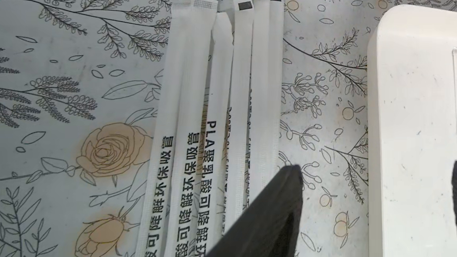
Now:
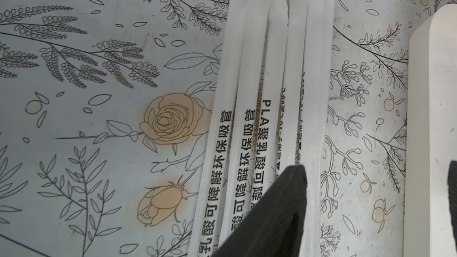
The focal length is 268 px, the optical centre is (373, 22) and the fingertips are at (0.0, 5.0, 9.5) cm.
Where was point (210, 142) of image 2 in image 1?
[151, 170]
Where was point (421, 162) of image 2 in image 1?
[378, 170]
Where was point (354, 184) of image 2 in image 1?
[312, 199]
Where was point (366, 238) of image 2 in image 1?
[328, 254]
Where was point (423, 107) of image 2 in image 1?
[376, 114]
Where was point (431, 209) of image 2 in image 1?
[384, 220]
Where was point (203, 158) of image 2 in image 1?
[145, 187]
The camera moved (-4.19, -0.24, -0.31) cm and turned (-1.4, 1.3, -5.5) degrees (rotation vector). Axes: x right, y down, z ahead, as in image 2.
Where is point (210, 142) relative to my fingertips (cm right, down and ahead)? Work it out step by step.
Match in image 1: (151, 170)
Lens distortion: small
Without the rotation = (151, 170) rotated by (1.4, -1.3, 5.5) degrees = (130, 142)
Parallax in x = 130 − 210 = -80 px
Pixels from centre = 130 − 373 = -243 px
Depth = (focal length × move right − pixels from centre × move ahead) ÷ parallax = (268 × (-4.19) − (-243) × (-0.31)) ÷ (-80) = (-1122.92 − 75.33) ÷ (-80) = -1198.25 ÷ (-80) = 15.0 cm
Right of the camera ≈ -9.2 cm
Down from the camera ≈ 6.3 cm
From the fingertips = (right, down, depth) − fingertips = (-9.2, 6.3, 15.0) − (0.0, 5.0, 9.5) = (-9.2, 1.3, 5.5) cm
Is that point where the fingertips would close? no
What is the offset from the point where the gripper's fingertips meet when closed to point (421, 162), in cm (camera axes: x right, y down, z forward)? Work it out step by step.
Match in image 1: (378, 170)
Lens distortion: small
Without the rotation = (378, 170) rotated by (1.4, -1.3, 5.5) degrees = (358, 161)
Parallax in x = 358 − 421 = -63 px
Pixels from centre = 358 − 373 = -15 px
Depth = (focal length × move right − pixels from centre × move ahead) ÷ parallax = (268 × (-4.19) − (-15) × (-0.31)) ÷ (-63) = (-1122.92 − 4.65) ÷ (-63) = -1127.57 ÷ (-63) = 17.9 cm
Right of the camera ≈ 3.2 cm
Down from the camera ≈ 8.7 cm
From the fingertips = (right, down, depth) − fingertips = (3.2, 8.7, 17.9) − (0.0, 5.0, 9.5) = (3.2, 3.7, 8.4) cm
Is that point where the fingertips would close? no
